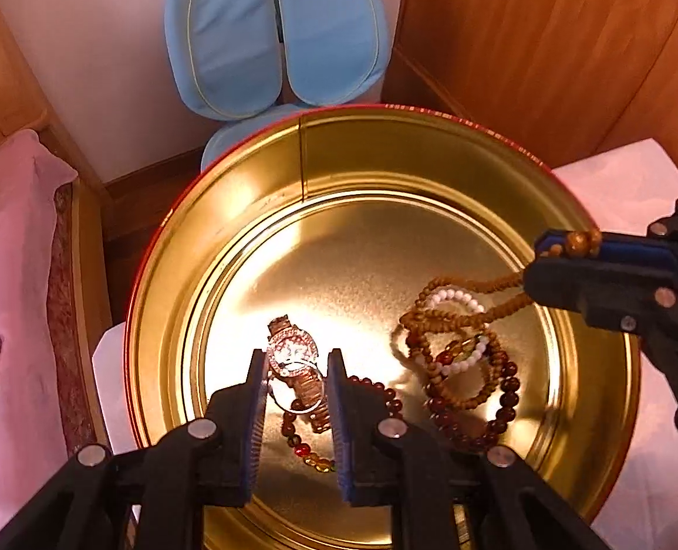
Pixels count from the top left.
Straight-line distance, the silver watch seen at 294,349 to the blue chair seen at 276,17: 64 cm.
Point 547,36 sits 53 cm from the camera.
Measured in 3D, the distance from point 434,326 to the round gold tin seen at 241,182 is 15 cm.
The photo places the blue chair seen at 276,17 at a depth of 55 cm.
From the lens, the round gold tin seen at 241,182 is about 20 cm away.
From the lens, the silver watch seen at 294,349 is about 21 cm away.
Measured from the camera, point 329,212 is 26 cm away.
